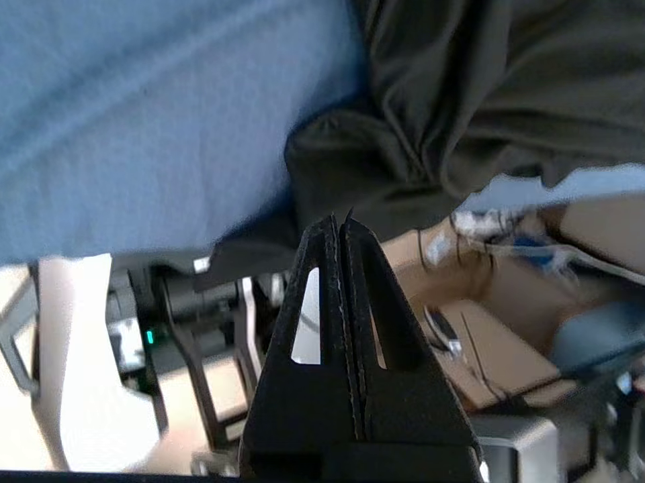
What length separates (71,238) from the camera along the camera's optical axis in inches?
8.42

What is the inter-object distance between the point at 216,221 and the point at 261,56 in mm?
100

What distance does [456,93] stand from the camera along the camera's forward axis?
21.2 cm

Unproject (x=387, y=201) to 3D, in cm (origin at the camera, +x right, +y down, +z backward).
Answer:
(4.0, -2.5, -27.7)

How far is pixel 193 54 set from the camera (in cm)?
18.3

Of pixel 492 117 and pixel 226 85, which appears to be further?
pixel 492 117

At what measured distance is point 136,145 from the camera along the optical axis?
0.640 ft

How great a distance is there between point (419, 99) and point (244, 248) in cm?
13.3

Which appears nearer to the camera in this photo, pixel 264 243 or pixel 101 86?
pixel 101 86

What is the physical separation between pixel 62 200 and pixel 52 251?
0.120 ft

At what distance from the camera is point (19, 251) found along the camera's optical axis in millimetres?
204

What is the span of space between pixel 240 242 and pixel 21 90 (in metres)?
0.141

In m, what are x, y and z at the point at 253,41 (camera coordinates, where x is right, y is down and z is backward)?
(-0.031, -0.090, -0.194)

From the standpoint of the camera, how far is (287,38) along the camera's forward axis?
20.1 centimetres

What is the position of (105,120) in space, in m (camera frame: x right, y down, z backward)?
(-0.092, -0.051, -0.180)

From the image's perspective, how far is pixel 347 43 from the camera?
0.717 ft

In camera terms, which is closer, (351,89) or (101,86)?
(101,86)

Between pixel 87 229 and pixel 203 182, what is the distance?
0.063 m

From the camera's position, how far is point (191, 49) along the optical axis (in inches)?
7.14

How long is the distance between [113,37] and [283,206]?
0.134 m

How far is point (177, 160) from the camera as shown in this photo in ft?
0.694
